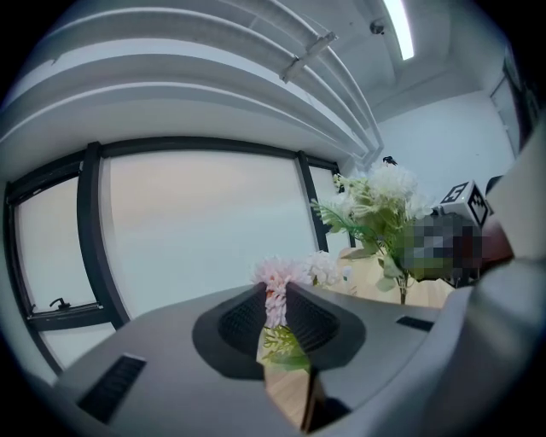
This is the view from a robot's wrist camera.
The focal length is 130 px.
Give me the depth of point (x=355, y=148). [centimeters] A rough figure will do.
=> 186 cm
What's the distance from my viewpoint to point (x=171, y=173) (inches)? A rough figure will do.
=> 25 in
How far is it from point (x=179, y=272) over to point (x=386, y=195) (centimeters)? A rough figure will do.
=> 89 cm
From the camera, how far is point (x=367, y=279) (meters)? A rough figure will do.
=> 0.54 m
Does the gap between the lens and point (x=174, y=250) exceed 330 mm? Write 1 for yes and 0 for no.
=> 1
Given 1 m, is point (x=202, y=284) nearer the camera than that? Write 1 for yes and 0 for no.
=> 1
